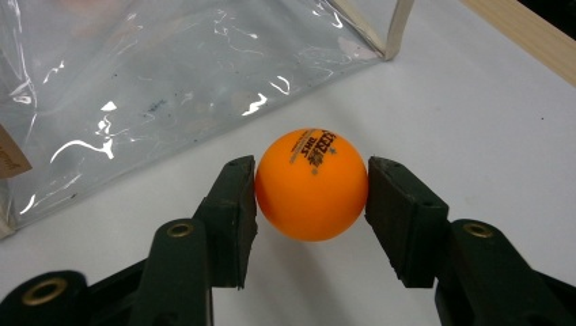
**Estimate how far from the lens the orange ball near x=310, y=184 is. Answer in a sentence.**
Its depth is about 3 inches.

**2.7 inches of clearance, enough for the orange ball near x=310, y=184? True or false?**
true

